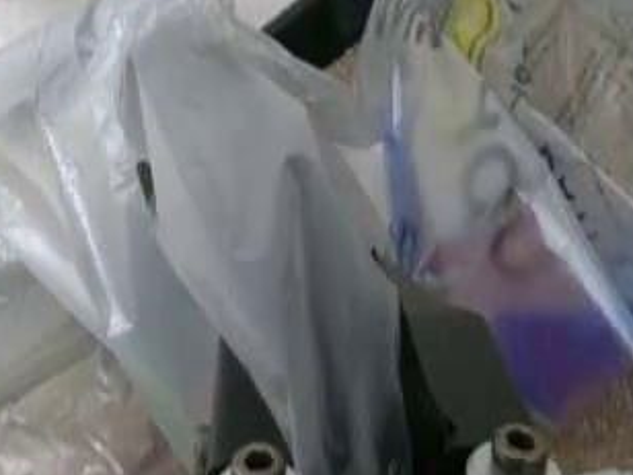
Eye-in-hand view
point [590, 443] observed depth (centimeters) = 34.2
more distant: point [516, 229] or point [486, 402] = point [516, 229]
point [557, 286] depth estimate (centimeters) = 32.5
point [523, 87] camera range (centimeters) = 34.8
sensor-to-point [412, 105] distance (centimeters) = 38.9
